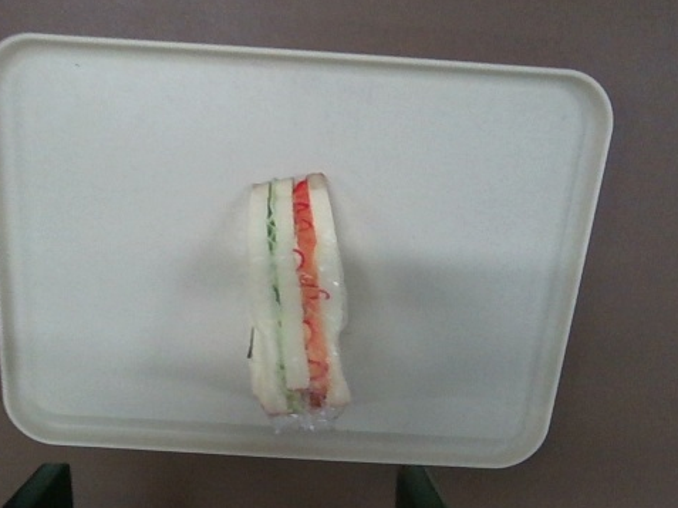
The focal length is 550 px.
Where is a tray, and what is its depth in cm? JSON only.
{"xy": [105, 231], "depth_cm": 35.3}
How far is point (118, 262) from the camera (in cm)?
35.8
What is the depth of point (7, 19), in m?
0.32
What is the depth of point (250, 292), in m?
0.30
